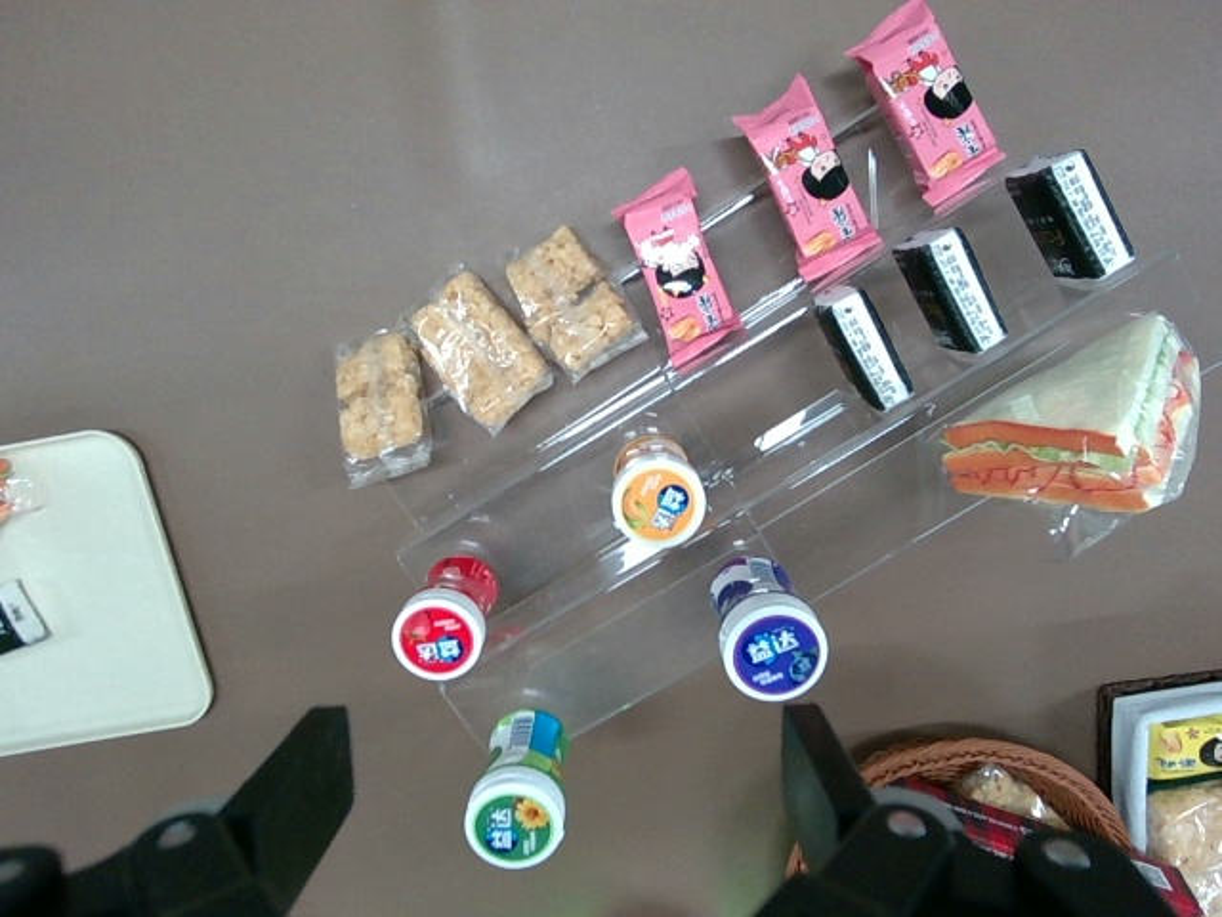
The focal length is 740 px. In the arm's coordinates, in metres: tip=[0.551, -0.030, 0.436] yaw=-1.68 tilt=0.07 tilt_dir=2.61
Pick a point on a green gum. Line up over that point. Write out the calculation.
Green gum: at (518, 812)
Spot straight below the gripper: (625, 419)
Offset right in the picture ≈ -0.057 m
Offset up in the picture ≈ -0.184 m
Picture right, in the arm's axes = (cos(yaw), sin(yaw)) = (cos(-1.68), sin(-1.68)) = (-0.109, -0.994)
Picture up, in the arm's axes = (-sin(yaw), cos(yaw)) = (0.994, -0.109)
Move = offset right * picture right + offset up * picture up = -0.057 * (-0.109, -0.994) + (-0.184) * (0.994, -0.109) = (-0.177, 0.077) m
Goal = tip + move = (0.551, -0.030) + (-0.177, 0.077) = (0.374, 0.047) m
Distance to move = sqrt((-0.177)^2 + 0.077^2) = 0.193 m
Already lined up (within 0.02 m)? 0.193 >= 0.02, so no
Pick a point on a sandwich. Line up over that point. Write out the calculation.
Sandwich: at (1070, 440)
Spot straight below the gripper: (625, 419)
Offset right in the picture ≈ 0.225 m
Offset up in the picture ≈ 0.017 m (measured in the arm's xy plane; from this camera angle, the point appears below the landing spot)
Picture right, in the arm's axes = (cos(yaw), sin(yaw)) = (cos(-1.68), sin(-1.68)) = (-0.109, -0.994)
Picture up, in the arm's axes = (-sin(yaw), cos(yaw)) = (0.994, -0.109)
Move = offset right * picture right + offset up * picture up = 0.225 * (-0.109, -0.994) + 0.017 * (0.994, -0.109) = (-0.008, -0.226) m
Goal = tip + move = (0.551, -0.030) + (-0.008, -0.226) = (0.543, -0.256) m
Distance to move = sqrt((-0.008)^2 + (-0.226)^2) = 0.226 m
Already lined up (within 0.02 m)? 0.226 >= 0.02, so no
